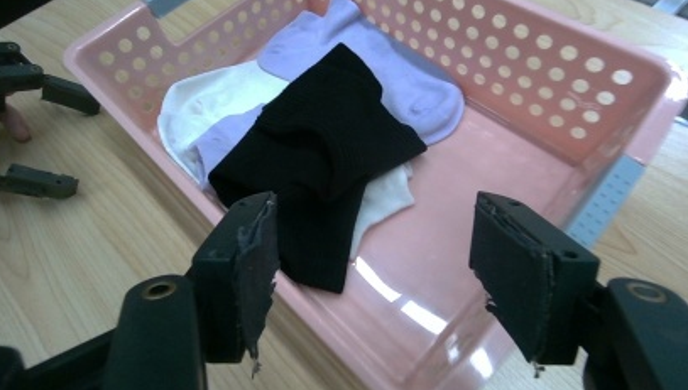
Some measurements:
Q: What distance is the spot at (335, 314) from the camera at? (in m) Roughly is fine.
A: It's 0.22 m away.
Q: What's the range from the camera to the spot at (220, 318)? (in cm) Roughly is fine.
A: About 7 cm from the camera.
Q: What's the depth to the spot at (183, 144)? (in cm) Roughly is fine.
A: The depth is 27 cm.
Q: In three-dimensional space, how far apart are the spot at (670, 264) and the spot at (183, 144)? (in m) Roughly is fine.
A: 0.33 m
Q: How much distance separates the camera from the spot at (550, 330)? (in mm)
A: 72 mm, roughly.
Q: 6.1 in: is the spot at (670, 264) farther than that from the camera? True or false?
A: true
